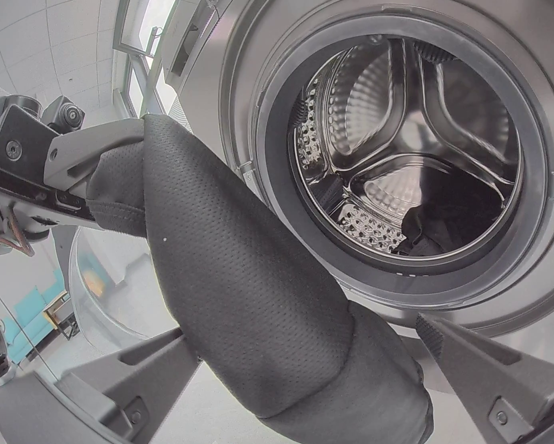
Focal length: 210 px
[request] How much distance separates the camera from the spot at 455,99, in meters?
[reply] About 0.251 meters.
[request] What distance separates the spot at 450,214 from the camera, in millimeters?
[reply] It's about 315 millimeters away.
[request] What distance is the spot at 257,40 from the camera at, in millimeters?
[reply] Maybe 176 millimeters.
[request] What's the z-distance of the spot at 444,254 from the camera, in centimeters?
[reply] It's 22.8 centimeters away.
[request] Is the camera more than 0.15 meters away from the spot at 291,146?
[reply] Yes.
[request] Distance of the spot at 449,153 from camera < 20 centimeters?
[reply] No.
